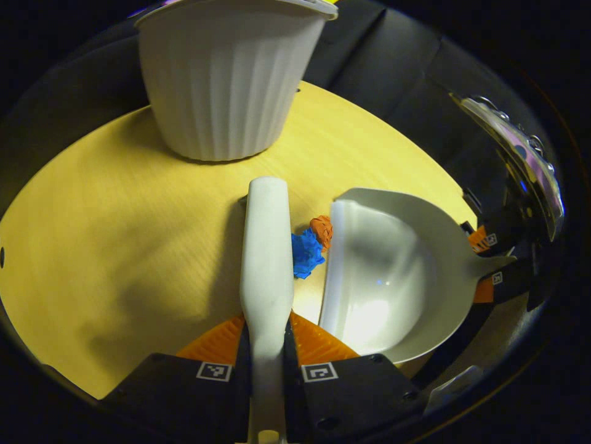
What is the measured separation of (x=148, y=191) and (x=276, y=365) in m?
0.229

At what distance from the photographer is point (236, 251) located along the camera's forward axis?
0.172m

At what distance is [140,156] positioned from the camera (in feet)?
0.643

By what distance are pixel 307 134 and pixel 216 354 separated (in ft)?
1.046

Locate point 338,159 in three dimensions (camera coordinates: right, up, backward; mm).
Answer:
(65, 102, -268)

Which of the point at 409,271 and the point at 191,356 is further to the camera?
the point at 409,271

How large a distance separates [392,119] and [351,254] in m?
0.627

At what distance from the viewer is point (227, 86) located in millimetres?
125

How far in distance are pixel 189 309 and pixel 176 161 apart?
0.199m

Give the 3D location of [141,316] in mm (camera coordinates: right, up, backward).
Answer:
(-135, -99, -118)

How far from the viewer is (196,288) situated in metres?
0.147

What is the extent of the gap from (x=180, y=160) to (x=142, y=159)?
61 mm

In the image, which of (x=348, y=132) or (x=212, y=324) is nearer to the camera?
(x=212, y=324)

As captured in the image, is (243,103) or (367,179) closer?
(243,103)

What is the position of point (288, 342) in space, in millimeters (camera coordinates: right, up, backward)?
(-1, -79, -95)

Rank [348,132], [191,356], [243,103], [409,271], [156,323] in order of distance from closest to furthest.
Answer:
[191,356] < [156,323] < [243,103] < [409,271] < [348,132]

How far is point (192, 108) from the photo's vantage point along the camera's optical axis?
0.456 feet

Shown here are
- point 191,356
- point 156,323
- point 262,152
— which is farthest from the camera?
point 262,152

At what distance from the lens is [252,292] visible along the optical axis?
0.366 ft

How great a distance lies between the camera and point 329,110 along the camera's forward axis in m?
0.352

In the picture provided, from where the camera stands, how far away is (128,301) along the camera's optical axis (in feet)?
0.393

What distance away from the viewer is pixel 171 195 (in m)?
0.183

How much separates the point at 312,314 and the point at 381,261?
0.317 feet
